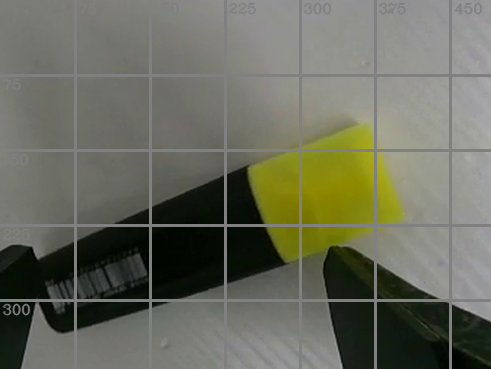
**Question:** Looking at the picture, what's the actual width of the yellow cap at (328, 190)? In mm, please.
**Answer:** 34

